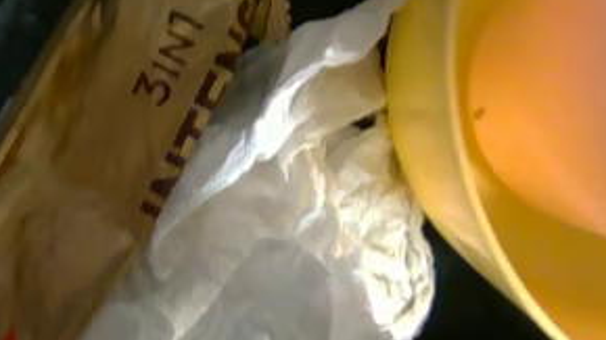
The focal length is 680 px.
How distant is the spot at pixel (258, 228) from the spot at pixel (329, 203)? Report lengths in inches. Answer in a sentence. A straight line from the spot at pixel (329, 203) to the spot at pixel (258, 228) would be 0.5 inches long.
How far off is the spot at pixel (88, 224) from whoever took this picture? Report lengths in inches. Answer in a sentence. From the viewpoint of this photo, the spot at pixel (88, 224) is 4.4 inches away.
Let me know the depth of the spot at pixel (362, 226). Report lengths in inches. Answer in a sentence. In this image, the depth of the spot at pixel (362, 226) is roughly 5.2 inches.
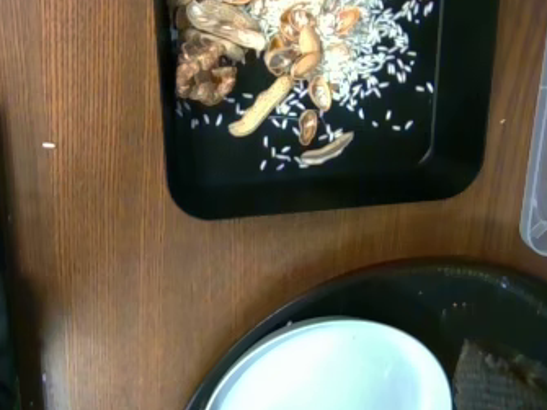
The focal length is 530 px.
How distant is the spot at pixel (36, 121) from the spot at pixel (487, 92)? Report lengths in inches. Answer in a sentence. A straight line from the spot at pixel (487, 92) to the spot at pixel (36, 121) would be 10.4 inches long.
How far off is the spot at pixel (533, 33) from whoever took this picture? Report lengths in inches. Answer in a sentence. From the viewpoint of this photo, the spot at pixel (533, 33) is 13.9 inches away.
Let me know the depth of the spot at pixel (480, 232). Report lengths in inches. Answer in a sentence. In this image, the depth of the spot at pixel (480, 232) is roughly 15.5 inches.
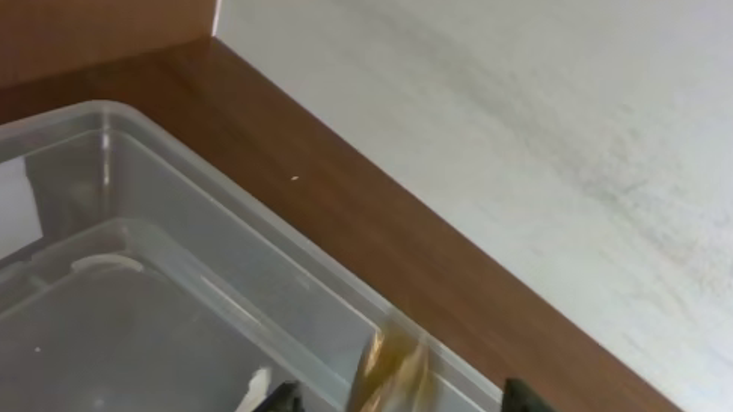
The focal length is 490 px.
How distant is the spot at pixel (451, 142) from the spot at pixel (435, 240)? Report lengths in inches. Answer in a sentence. A straight line from the spot at pixel (435, 240) to the spot at pixel (451, 142) would be 3.7 inches long.
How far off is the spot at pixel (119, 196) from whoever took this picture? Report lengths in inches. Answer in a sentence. From the viewpoint of this photo, the spot at pixel (119, 196) is 12.9 inches away.
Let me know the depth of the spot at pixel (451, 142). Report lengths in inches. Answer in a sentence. In this image, the depth of the spot at pixel (451, 142) is roughly 16.8 inches.
